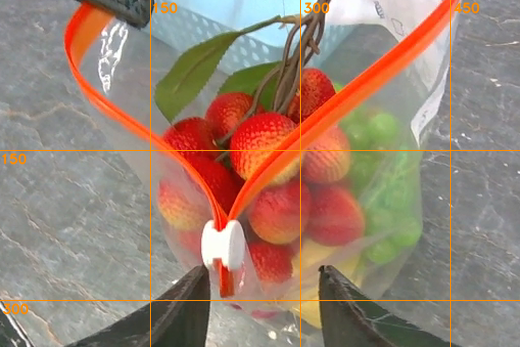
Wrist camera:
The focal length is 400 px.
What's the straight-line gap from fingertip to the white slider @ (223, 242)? 2.2 cm
